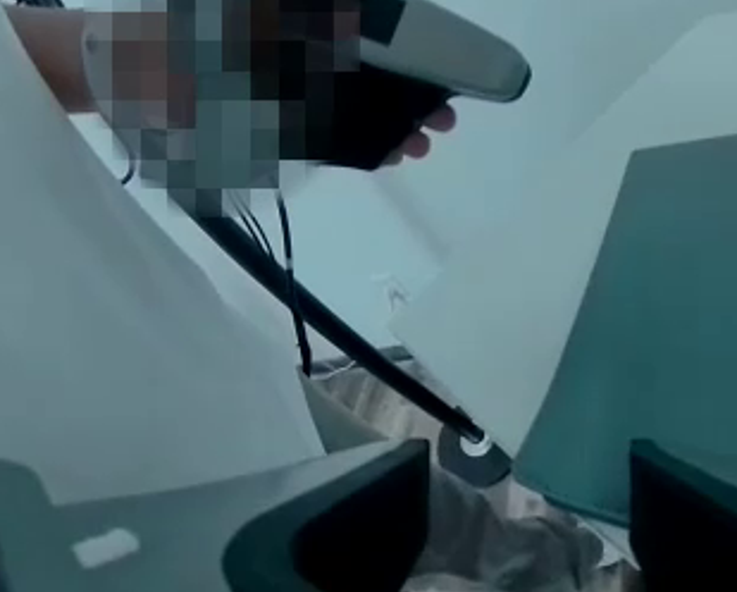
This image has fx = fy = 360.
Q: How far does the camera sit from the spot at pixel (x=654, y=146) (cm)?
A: Roughly 18.8 cm
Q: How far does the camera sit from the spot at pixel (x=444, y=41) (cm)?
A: Roughly 13.0 cm
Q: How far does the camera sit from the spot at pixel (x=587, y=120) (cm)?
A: Roughly 53.8 cm
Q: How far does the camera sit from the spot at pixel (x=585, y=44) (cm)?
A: Roughly 44.6 cm
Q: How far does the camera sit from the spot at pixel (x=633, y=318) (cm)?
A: Roughly 13.4 cm
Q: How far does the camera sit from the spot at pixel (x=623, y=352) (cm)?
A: Roughly 13.0 cm
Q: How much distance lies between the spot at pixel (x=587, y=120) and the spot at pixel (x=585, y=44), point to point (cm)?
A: Roughly 14.7 cm
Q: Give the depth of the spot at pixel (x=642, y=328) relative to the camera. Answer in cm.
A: Roughly 12.8 cm
